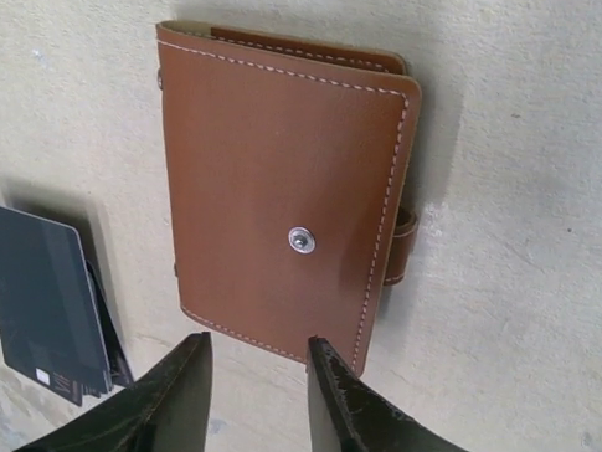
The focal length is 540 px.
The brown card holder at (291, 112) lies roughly 6 cm from the fingertips.
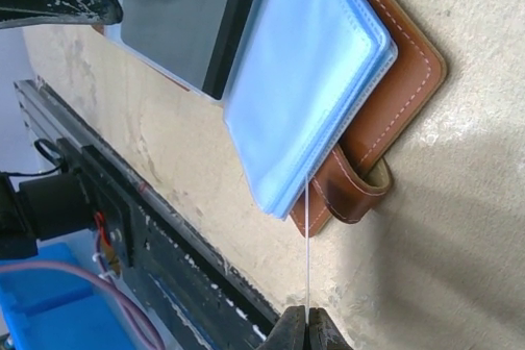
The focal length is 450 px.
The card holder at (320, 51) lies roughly 9 cm from the fingertips.
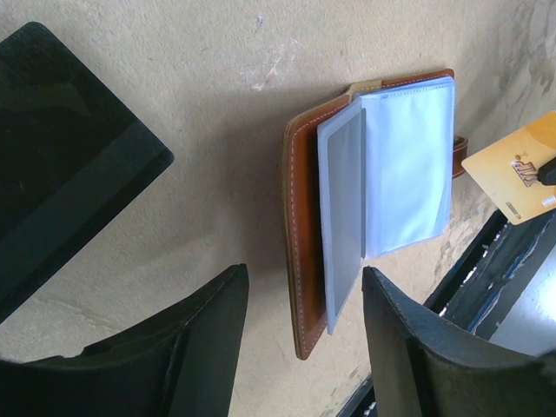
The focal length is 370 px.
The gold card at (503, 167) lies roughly 15 cm from the fingertips.
